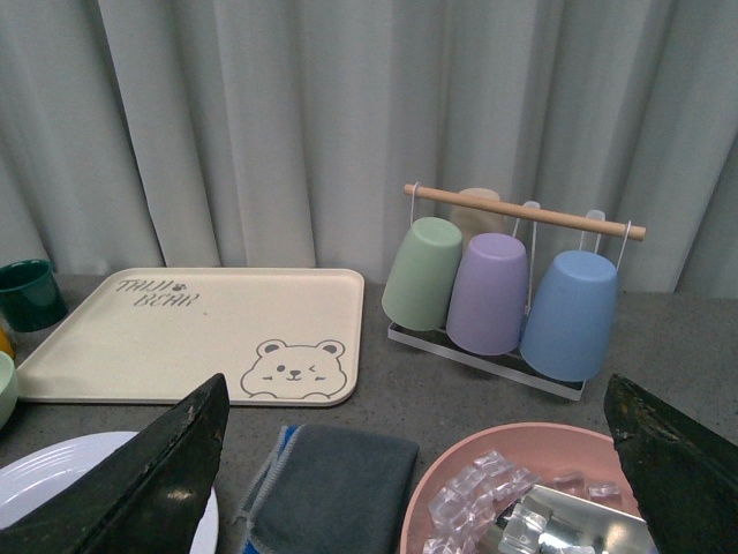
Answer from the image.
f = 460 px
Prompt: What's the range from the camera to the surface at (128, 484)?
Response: 6.6 centimeters

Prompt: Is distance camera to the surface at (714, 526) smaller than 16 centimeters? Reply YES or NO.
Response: YES

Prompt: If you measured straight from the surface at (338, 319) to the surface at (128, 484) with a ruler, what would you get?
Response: 54.1 centimeters

